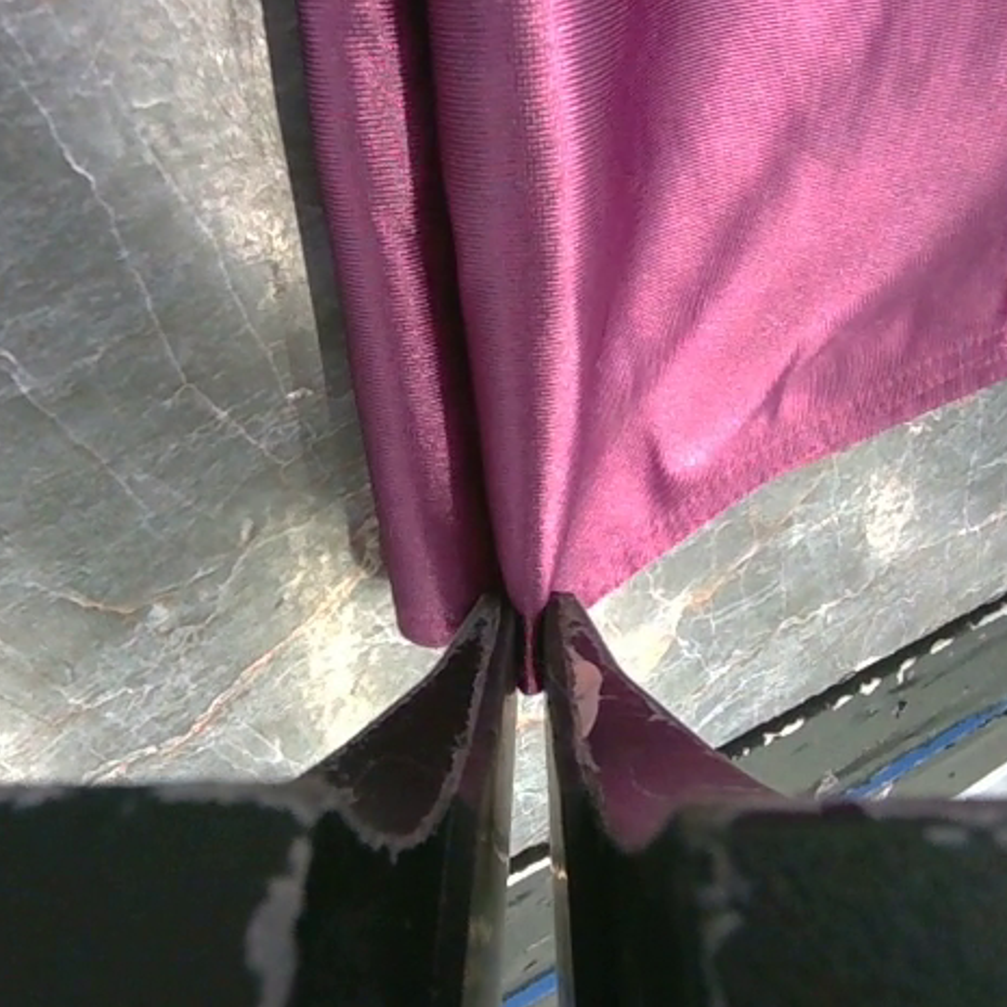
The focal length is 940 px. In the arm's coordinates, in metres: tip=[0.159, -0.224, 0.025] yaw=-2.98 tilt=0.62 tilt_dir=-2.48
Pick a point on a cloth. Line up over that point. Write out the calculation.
Cloth: at (743, 206)
Going straight down, the gripper lands at: (491, 575)
Offset right in the picture ≈ 0.051 m
Offset up in the picture ≈ 0.052 m
Picture right, in the arm's axes = (cos(yaw), sin(yaw)) = (cos(-2.98), sin(-2.98)) = (-0.987, -0.161)
Picture up, in the arm's axes = (-sin(yaw), cos(yaw)) = (0.161, -0.987)
Move = offset right · picture right + offset up · picture up = 0.051 · (-0.987, -0.161) + 0.052 · (0.161, -0.987) = (-0.042, -0.060) m
New position = tip + move = (0.159, -0.224) + (-0.042, -0.060) = (0.117, -0.284) m
Length of the move = √((-0.042)² + (-0.060)²) = 0.073 m
Lined up to begin with (within 0.02 m)? 0.073 ≥ 0.02, so no
